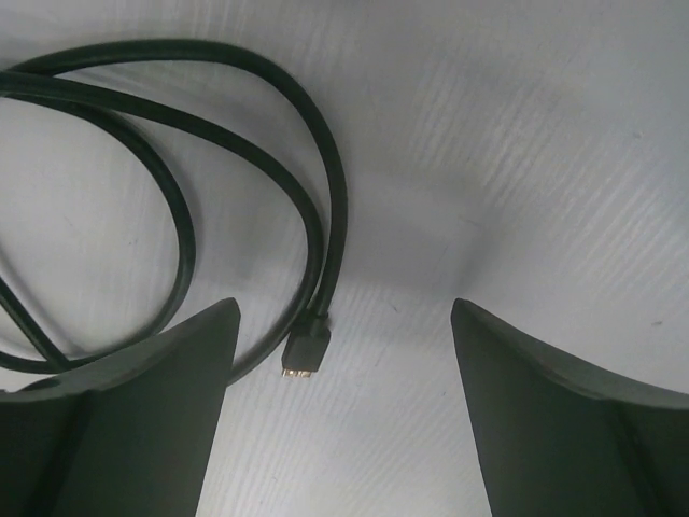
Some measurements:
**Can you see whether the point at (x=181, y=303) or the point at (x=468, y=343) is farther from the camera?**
the point at (x=181, y=303)

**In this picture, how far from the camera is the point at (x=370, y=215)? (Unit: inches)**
~5.6 inches

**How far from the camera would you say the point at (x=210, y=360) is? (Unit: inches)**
~4.7 inches

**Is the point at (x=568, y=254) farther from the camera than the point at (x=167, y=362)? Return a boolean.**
true

